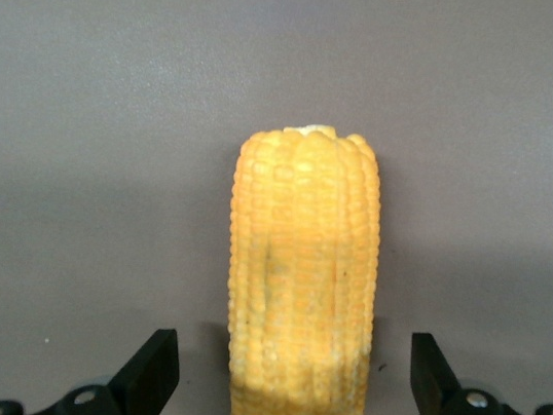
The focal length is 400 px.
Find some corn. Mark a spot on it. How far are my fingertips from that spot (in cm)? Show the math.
Where the fingertips would meet: at (298, 341), depth ~ 16.4 cm
Corn: at (304, 205), depth ~ 11.9 cm
Ahead = object depth - fingertip depth = 11.9 - 16.4 = -4.5 cm
Right of the fingertips ~ 0.5 cm
Down from the fingertips ~ -5.7 cm
Straight-line distance = sqrt(ahead**2 + right**2 + down**2) = sqrt((-4.5)**2 + 0.5**2 + (-5.7)**2) = 7.3 cm
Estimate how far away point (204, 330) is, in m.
0.17
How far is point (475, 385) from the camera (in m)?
0.17
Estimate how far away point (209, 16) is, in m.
0.16
